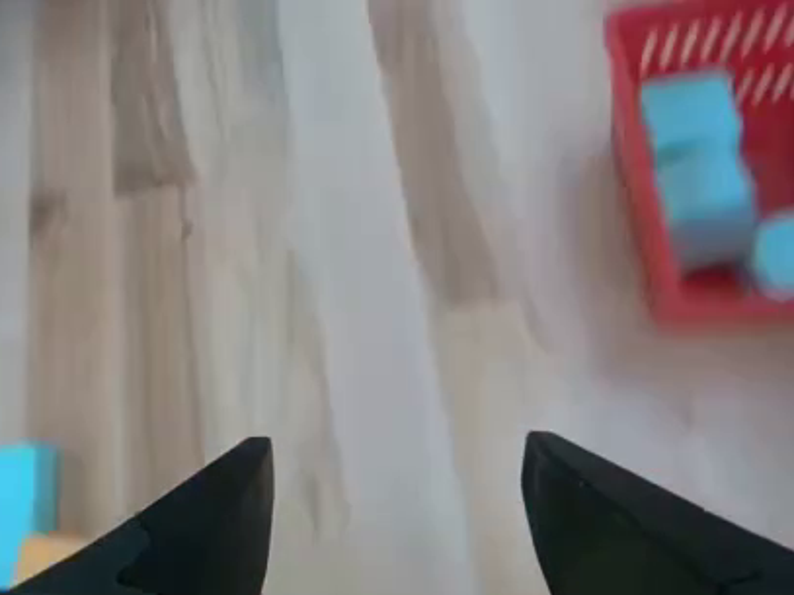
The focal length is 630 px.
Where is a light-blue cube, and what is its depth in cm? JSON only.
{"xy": [705, 178], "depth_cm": 20.9}
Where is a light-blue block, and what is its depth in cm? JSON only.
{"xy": [14, 469], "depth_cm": 24.3}
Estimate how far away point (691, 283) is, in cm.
23.3
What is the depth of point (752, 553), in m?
0.064
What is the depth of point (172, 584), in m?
0.062
